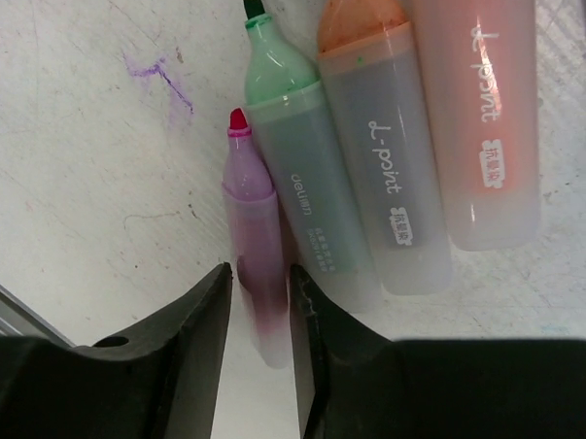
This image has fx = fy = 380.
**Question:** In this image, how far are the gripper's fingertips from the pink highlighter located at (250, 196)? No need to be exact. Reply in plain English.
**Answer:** The fingertips are 0.04 meters from the pink highlighter.

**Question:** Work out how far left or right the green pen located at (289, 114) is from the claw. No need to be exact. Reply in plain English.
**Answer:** Something like 0.01 meters right.

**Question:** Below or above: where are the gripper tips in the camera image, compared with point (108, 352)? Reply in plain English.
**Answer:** In the camera image, the gripper tips are above point (108, 352).

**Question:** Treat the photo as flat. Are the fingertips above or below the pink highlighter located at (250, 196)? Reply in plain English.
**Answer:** In the photo, the fingertips are below the pink highlighter located at (250, 196).

